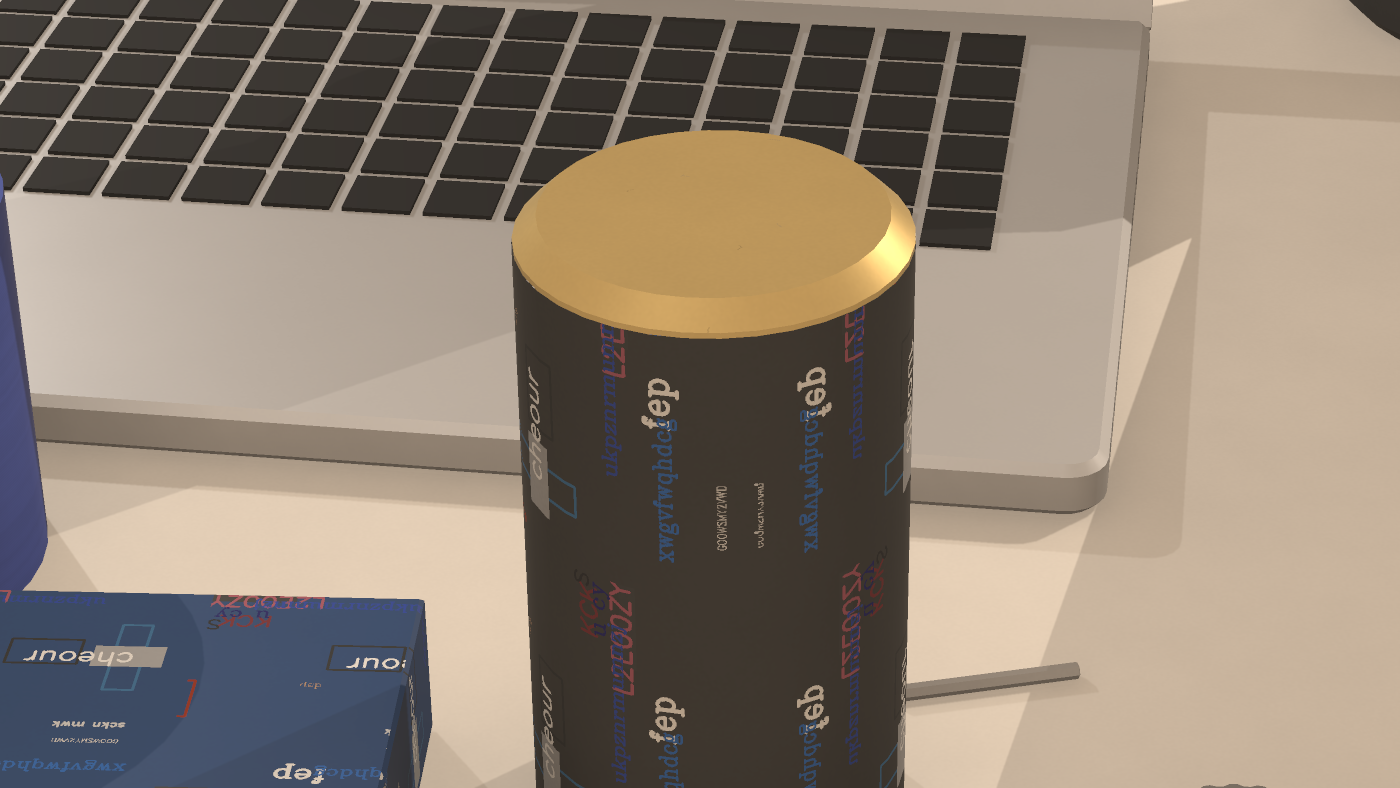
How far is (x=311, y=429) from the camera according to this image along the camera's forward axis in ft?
2.404

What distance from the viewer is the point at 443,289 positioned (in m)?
0.777

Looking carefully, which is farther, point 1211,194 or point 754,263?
point 1211,194

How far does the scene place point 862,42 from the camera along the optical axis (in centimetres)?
88.0

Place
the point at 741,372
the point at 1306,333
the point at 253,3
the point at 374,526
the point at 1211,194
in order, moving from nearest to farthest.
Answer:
the point at 741,372 → the point at 374,526 → the point at 1306,333 → the point at 1211,194 → the point at 253,3

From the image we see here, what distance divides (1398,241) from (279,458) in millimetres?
266

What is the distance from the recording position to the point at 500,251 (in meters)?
0.792

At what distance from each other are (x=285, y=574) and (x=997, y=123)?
230 millimetres

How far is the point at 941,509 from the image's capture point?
72.0 centimetres

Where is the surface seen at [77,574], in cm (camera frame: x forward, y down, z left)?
(70.4, 3.6, 12.4)

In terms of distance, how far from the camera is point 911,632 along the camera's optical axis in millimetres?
683

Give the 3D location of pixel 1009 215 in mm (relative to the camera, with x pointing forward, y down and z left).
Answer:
(803, -41, -71)

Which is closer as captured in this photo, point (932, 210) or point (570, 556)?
point (570, 556)

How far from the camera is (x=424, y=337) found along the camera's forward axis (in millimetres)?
759

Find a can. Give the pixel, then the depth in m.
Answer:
(716,465), 0.560 m

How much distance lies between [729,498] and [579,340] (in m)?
0.035

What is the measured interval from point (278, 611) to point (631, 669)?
8.6 centimetres

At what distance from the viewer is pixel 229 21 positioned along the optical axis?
2.940 feet
